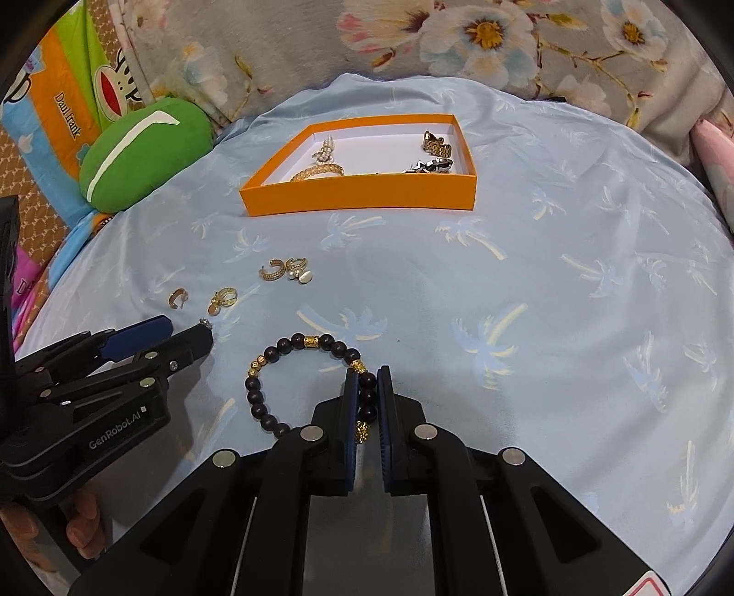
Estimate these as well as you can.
1. i need the depth for the spot at pixel x=456, y=257
I need it in millimetres. Answer in a sentence.
The range from the camera to the spot at pixel x=456, y=257 is 176 mm.
2. camera to the spot at pixel x=562, y=214 distance pls
I need it in millimetres. Answer in a sentence.
The camera sees the spot at pixel x=562, y=214 at a depth of 194 mm.
3. Give me the range from the camera to the spot at pixel x=385, y=215. I need it in millimetres. Answer in a sentence.
Seen from the camera, the spot at pixel x=385, y=215 lies at a depth of 217 mm.
4. Give me the range from the camera to the spot at pixel x=201, y=457. I need it in millimetres. Answer in a sentence.
In camera coordinates, the spot at pixel x=201, y=457 has a depth of 112 mm.
